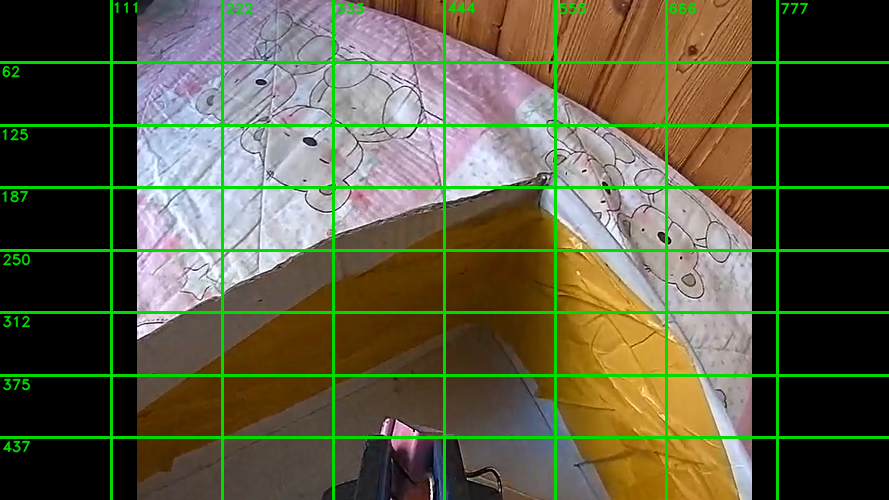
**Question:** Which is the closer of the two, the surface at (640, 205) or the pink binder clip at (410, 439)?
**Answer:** the pink binder clip at (410, 439)

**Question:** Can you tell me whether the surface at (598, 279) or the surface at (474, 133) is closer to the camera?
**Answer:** the surface at (598, 279)

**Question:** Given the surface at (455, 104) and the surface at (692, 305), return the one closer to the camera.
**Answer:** the surface at (692, 305)

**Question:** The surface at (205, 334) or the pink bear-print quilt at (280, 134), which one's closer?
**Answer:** the surface at (205, 334)

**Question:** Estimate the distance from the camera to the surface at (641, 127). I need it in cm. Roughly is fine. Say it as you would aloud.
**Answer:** thirty-two centimetres

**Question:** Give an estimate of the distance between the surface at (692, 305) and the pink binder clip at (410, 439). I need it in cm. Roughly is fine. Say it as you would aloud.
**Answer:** twenty-three centimetres

